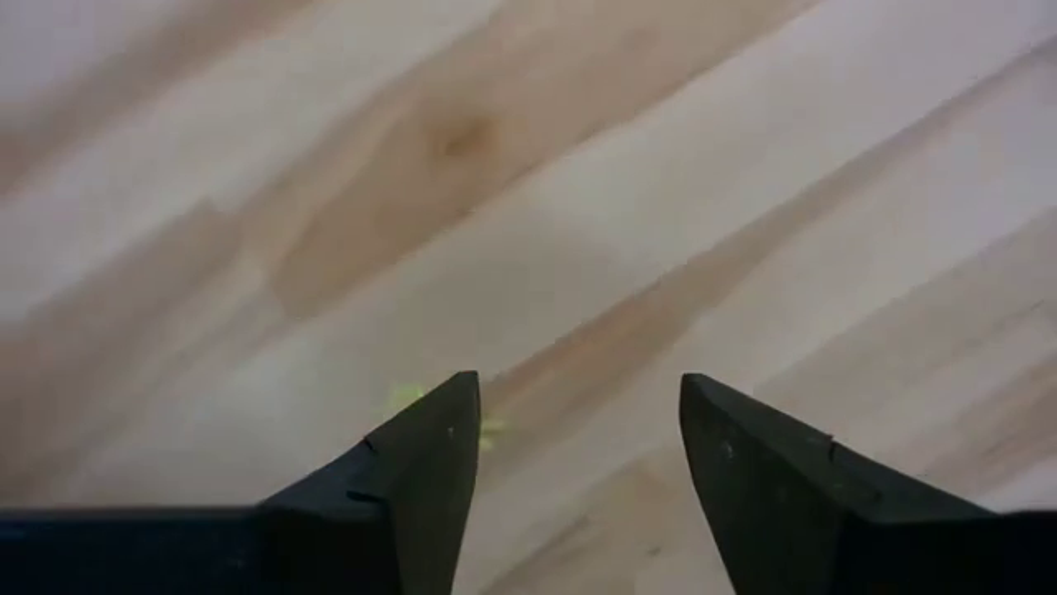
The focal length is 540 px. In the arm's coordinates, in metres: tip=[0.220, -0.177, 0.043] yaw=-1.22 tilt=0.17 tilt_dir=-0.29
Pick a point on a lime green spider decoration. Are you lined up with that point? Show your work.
Lime green spider decoration: pixel (497, 427)
Where the gripper would land: (549, 330)
Gap right in the image ≈ -0.015 m
Gap up in the image ≈ -0.031 m
Image right, in the arm's axes = (cos(yaw), sin(yaw)) = (cos(-1.22), sin(-1.22)) = (0.344, -0.939)
Image up, in the arm's axes = (-sin(yaw), cos(yaw)) = (0.939, 0.344)
Move = gap right × image right + gap up × image up = -0.015 × (0.344, -0.939) + (-0.031) × (0.939, 0.344) = (-0.034, 0.003) m
Goal = tip + move = (0.220, -0.177) + (-0.034, 0.003) = (0.186, -0.174) m
Distance to move = √((-0.034)² + 0.003²) = 0.034 m
Lined up (within 0.02 m)? 0.034 ≥ 0.02, so no
